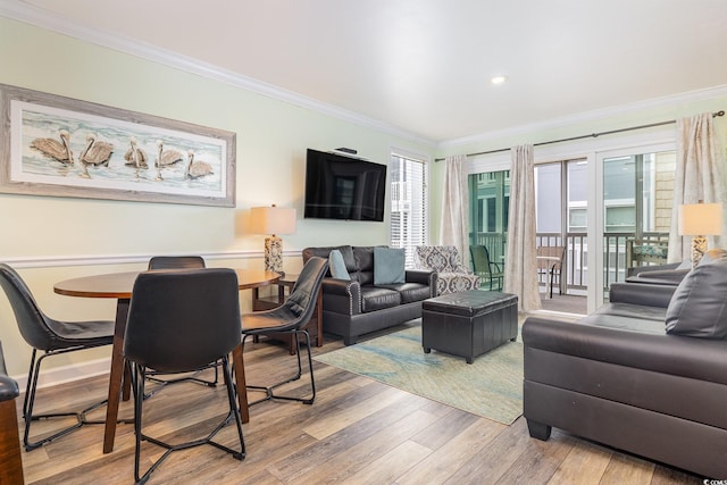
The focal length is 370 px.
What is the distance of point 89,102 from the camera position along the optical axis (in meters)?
2.82

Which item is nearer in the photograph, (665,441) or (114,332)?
(665,441)

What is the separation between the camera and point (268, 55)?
3229 millimetres

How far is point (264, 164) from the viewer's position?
13.0ft

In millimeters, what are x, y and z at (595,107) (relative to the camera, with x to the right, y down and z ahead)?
(2827, -1645, 4535)

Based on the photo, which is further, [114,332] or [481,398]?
[481,398]

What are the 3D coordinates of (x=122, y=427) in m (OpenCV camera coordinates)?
(-1.35, 1.04, 2.09)

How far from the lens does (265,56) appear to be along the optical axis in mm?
3250

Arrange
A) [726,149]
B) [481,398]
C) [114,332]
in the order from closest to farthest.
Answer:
[114,332] → [481,398] → [726,149]

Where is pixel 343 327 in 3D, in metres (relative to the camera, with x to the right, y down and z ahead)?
(-0.19, 0.82, 3.60)

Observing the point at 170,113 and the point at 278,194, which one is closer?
the point at 170,113

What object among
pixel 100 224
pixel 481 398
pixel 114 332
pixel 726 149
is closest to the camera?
pixel 114 332

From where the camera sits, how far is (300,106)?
426 centimetres

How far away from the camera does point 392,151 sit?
555cm

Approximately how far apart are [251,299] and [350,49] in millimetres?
2521

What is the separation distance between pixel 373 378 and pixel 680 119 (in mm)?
4351

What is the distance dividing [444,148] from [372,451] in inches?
208

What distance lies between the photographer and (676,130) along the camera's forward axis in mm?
4152

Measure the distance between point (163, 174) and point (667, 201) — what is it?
541 cm

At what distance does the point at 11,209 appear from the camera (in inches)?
101

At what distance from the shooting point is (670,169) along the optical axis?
14.2 feet

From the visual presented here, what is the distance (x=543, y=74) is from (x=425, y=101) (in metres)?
1.27

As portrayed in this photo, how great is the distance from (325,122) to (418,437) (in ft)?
12.0
